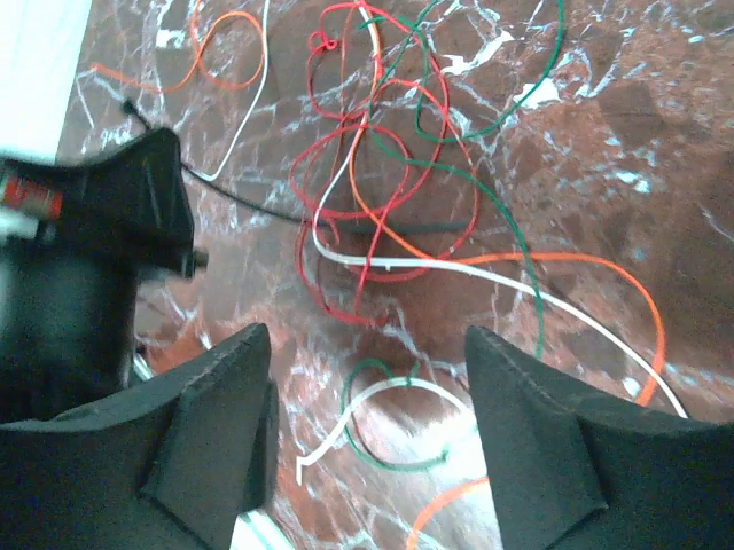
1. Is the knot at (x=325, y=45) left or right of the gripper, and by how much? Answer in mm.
left: 26 millimeters
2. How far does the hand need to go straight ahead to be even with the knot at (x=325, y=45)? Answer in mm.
roughly 239 millimeters
